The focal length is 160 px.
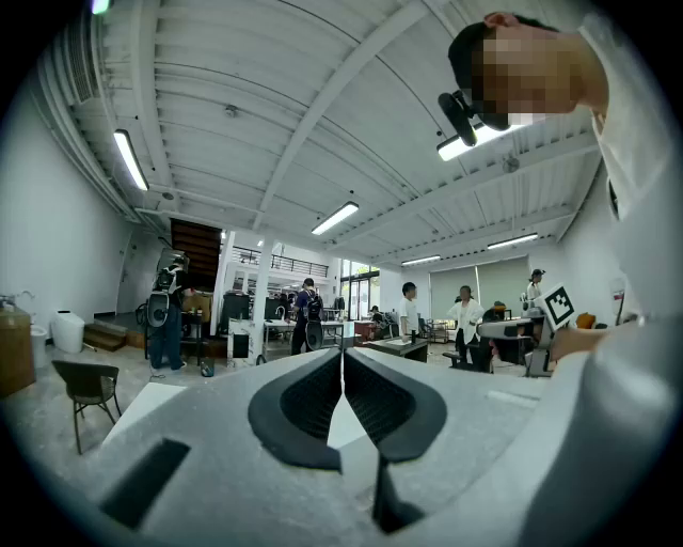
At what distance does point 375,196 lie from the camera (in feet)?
7.430

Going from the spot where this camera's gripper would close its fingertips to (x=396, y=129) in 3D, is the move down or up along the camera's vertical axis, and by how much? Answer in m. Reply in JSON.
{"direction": "up", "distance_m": 1.398}

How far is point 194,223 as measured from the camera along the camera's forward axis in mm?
2756

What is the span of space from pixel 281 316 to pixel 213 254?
87.40 inches

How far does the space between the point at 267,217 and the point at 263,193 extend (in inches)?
30.87

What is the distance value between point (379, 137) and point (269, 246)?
2.865 meters

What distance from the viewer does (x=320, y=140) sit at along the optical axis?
139.2cm

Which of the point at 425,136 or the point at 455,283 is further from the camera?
the point at 455,283

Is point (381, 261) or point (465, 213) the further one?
point (381, 261)

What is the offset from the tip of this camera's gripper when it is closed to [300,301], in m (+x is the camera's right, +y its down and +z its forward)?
(-0.619, 0.447, 2.341)

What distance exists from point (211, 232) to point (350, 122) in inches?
139.16

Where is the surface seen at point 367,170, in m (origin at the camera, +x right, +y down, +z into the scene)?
(0.347, -1.228, 1.784)

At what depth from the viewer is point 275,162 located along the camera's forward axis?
5.448ft

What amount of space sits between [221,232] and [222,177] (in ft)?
5.833

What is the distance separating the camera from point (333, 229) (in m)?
3.399

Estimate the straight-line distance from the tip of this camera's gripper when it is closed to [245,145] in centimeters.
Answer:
216.0

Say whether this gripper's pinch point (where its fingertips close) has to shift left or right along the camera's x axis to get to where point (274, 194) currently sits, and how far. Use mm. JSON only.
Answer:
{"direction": "left", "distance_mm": 1018}

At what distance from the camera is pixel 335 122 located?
3.889ft

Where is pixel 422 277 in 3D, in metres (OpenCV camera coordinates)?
(2.745, 0.244, 4.998)

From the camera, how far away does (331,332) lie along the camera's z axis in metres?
4.048

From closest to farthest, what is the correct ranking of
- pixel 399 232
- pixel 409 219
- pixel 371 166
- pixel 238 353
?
pixel 371 166
pixel 238 353
pixel 409 219
pixel 399 232

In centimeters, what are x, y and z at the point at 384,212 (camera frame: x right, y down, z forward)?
(78.7, -100.7, 265.4)

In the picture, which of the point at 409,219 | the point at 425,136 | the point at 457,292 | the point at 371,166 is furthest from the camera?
the point at 457,292

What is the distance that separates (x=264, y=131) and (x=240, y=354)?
3176 mm

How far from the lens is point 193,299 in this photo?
2.326m

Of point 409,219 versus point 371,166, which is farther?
point 409,219

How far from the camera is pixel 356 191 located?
7.220 ft
